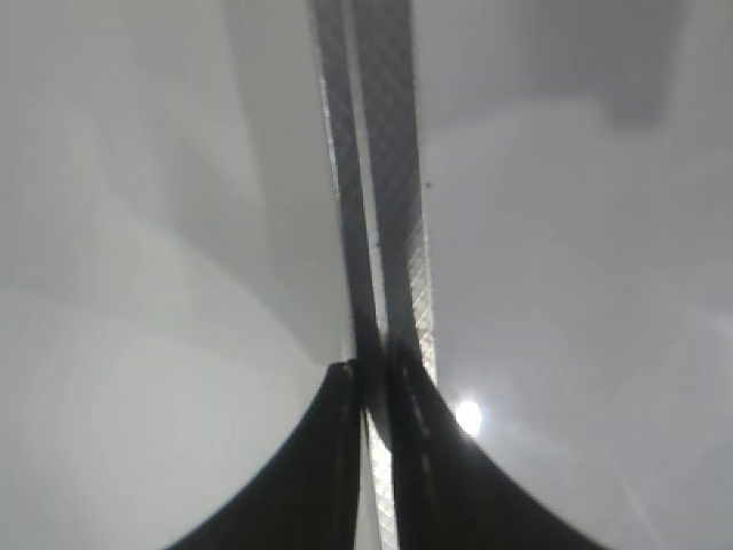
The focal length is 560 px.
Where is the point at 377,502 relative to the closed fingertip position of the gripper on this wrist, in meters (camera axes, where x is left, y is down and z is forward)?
(0.000, 0.028, 0.025)

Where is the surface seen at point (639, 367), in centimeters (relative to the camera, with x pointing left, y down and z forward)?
(-6.3, 2.6, 13.2)

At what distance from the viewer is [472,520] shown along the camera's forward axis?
6.7 cm

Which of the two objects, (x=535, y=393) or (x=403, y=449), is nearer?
(x=403, y=449)

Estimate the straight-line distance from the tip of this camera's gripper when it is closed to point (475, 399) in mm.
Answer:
26

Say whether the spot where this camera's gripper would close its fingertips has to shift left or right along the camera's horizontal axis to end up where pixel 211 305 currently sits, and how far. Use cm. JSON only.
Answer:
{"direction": "left", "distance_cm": 3.6}

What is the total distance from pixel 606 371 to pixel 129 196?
112 mm

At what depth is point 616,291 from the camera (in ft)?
0.407

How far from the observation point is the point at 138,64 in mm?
103

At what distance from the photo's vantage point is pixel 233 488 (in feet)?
0.468

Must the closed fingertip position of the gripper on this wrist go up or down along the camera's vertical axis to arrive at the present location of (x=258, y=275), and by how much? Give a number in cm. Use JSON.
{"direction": "up", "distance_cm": 3.1}

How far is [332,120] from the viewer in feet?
0.350

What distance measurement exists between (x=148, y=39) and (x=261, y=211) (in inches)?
1.45

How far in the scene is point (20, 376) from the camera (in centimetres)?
12.7

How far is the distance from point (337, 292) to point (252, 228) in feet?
0.074

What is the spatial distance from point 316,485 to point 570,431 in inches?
3.38

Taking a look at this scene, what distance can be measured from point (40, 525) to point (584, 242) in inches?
5.88

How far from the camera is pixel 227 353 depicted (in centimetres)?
12.7

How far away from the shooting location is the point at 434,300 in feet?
0.400

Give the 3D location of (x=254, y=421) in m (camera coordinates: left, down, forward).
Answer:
(0.027, 0.039, 0.135)

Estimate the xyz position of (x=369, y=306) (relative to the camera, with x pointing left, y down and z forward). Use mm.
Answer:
(-1, 11, 121)

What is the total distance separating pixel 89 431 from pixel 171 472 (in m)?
0.022

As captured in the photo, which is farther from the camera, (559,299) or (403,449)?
(559,299)

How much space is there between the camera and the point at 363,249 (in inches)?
4.59
